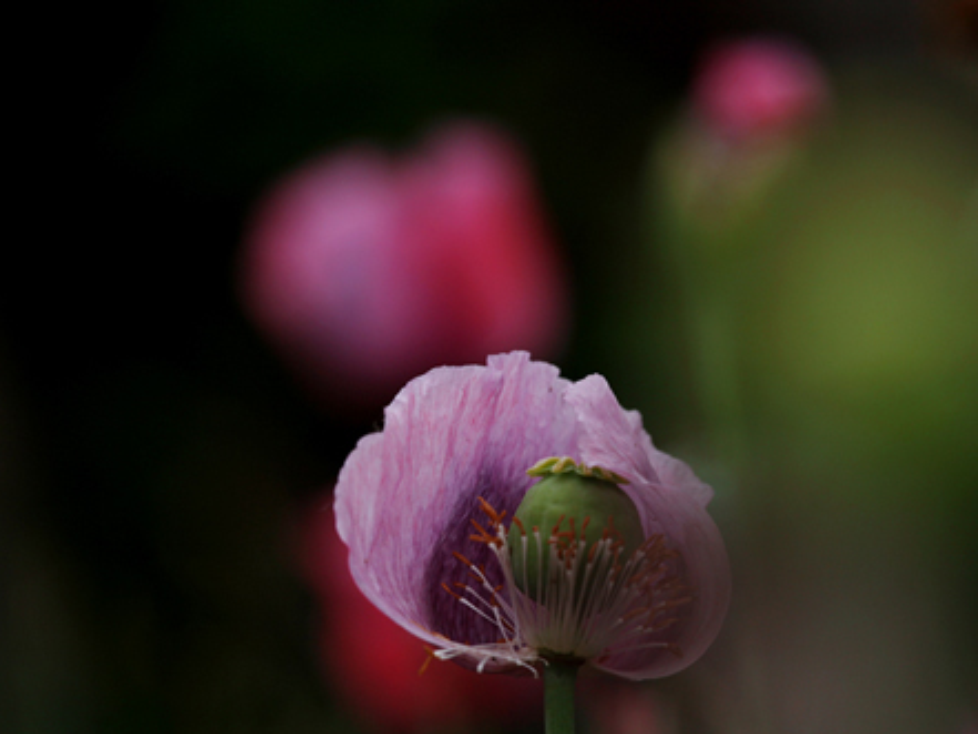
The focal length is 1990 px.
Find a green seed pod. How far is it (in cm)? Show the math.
Position in the image: (571, 524)
Endpoints: (515, 571), (624, 480)
Apparent size = √((624 − 515)² + (571 − 480)²) = 142 px
Real size ≈ 2.4 cm
Distance from the camera = focal length × real size / apparent size = 1990 × 2.4 / 142 = 33.6 cm
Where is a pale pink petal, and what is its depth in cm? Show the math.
Position in the image: (446, 484)
Endpoints: (378, 604), (520, 353)
Apparent size = √((520 − 378)² + (604 − 353)²) = 288 px
Real size ≈ 4.9 cm
Distance from the camera = focal length × real size / apparent size = 1990 × 4.9 / 288 = 33.9 cm
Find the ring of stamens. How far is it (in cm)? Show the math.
Position in the image: (568, 593)
Endpoints: (442, 586), (690, 597)
Apparent size = √((690 − 442)² + (597 − 586)²) = 248 px
Real size ≈ 4.2 cm
Distance from the camera = focal length × real size / apparent size = 1990 × 4.2 / 248 = 33.7 cm
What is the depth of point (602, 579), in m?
0.335
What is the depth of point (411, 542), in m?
0.343
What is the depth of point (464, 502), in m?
0.347
